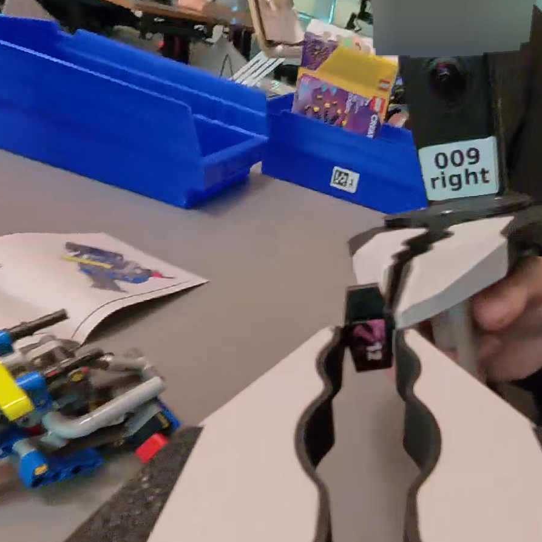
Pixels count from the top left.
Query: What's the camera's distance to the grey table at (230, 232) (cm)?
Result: roughly 54.4 cm
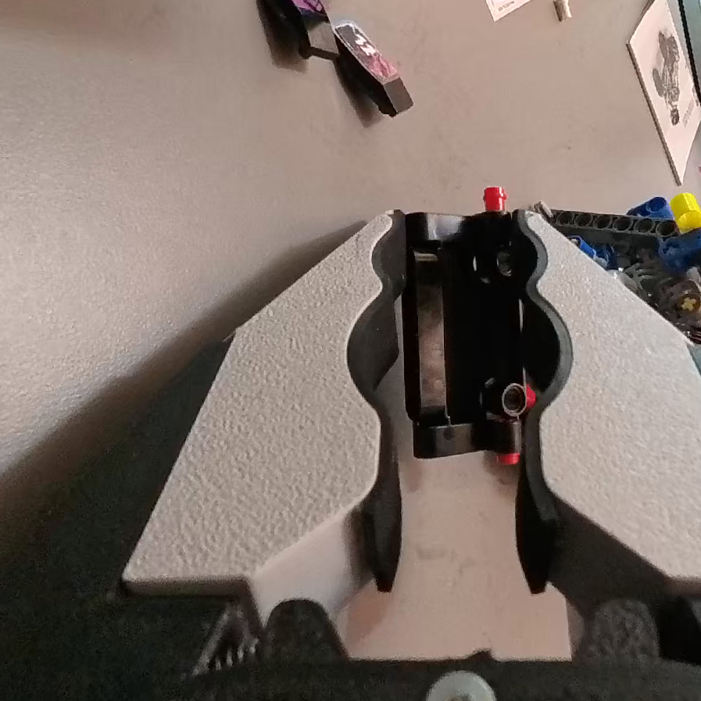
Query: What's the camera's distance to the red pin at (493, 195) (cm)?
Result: roughly 14.3 cm
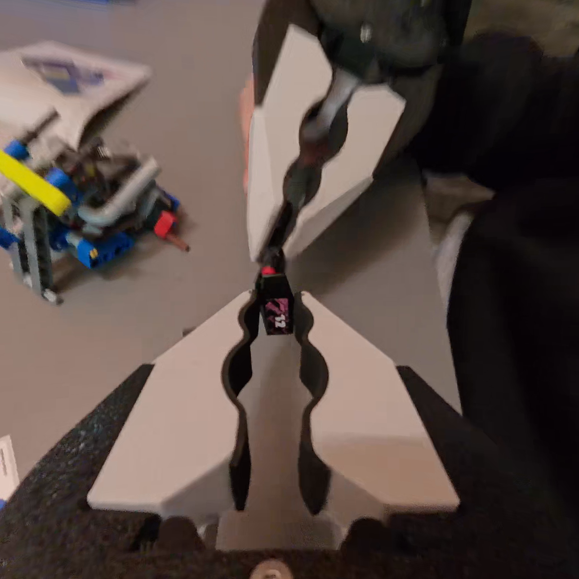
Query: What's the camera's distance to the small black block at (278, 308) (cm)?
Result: roughly 15.0 cm
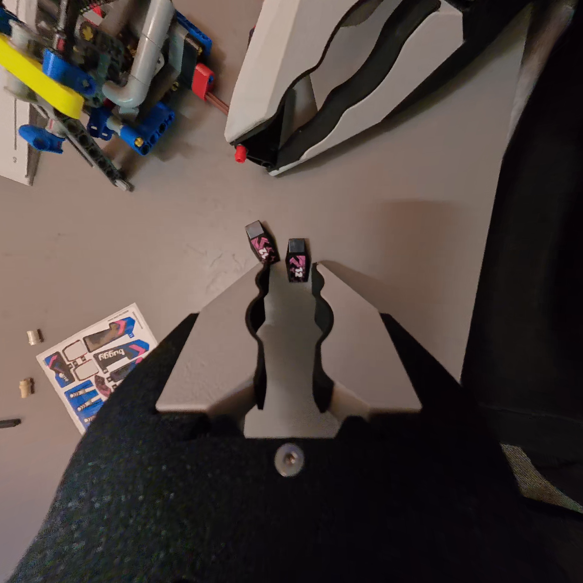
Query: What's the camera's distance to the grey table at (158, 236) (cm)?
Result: roughly 15.9 cm
